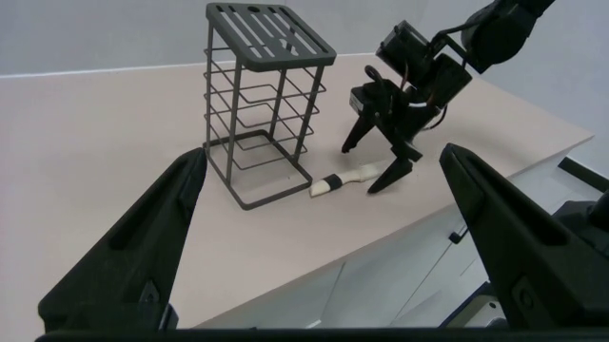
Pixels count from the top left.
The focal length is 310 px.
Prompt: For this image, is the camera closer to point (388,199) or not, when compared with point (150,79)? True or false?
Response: True

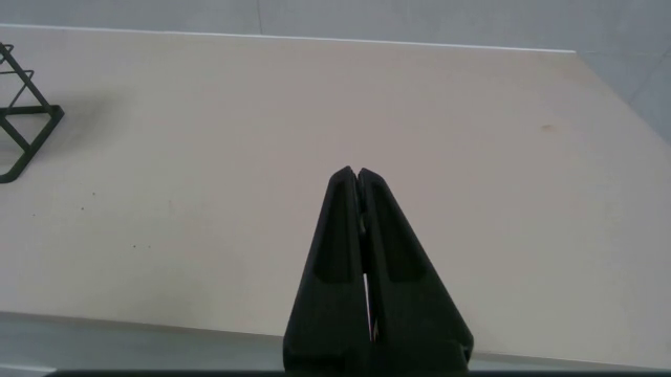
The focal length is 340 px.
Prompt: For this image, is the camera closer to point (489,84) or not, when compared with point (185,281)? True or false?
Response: False

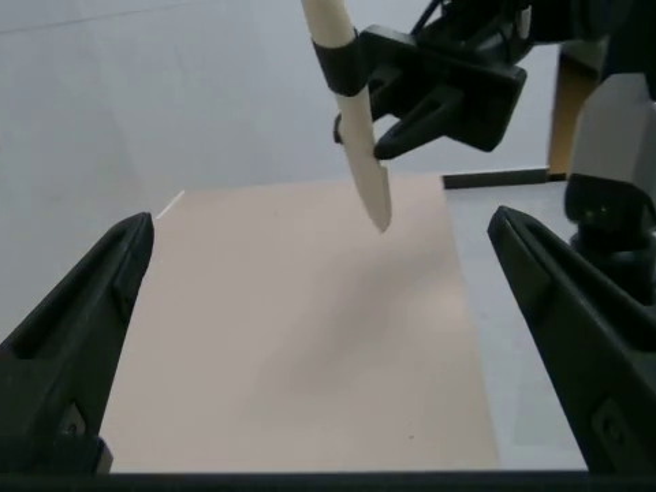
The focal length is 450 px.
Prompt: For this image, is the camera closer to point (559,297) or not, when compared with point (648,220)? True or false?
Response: True

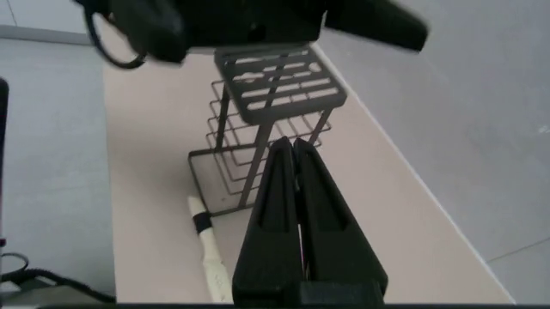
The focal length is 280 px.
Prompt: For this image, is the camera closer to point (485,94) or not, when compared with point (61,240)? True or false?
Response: True

